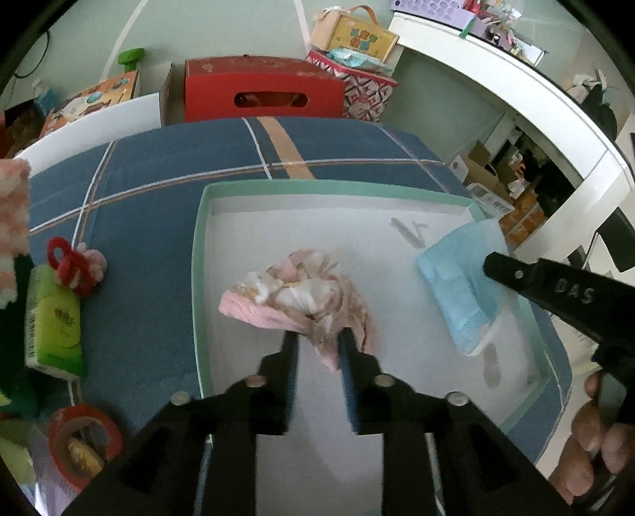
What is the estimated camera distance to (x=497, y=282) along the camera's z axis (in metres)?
0.133

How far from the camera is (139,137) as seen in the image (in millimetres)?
225

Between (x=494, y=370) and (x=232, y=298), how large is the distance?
23.0 cm

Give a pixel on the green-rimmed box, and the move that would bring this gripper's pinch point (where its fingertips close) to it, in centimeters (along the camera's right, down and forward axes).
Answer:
(197,278), offset (-6.7, -3.2, -0.4)

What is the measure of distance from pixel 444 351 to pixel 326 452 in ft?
0.387

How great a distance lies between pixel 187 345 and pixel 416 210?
242 millimetres

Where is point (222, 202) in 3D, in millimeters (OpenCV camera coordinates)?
(-71, -54, 170)

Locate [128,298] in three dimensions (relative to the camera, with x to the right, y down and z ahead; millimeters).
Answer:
(-129, 17, 131)

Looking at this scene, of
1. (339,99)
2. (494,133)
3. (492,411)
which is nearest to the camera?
(492,411)

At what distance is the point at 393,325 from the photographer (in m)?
0.170

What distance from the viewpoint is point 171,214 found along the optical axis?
174 millimetres

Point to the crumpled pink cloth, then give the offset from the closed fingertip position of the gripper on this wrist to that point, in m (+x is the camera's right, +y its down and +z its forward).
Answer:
[295,296], offset (-0.010, -0.023, -0.005)

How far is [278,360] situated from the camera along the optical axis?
9.2 cm

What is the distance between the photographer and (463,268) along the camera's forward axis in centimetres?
15.7

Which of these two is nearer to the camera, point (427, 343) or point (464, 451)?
point (464, 451)

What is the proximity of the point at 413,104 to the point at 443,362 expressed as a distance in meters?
1.055

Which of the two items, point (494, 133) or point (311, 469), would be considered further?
point (494, 133)

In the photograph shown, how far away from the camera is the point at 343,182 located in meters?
0.194

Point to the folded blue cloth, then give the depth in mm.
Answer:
(460,278), 158 mm

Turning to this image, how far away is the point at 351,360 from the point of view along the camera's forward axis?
3.65 inches
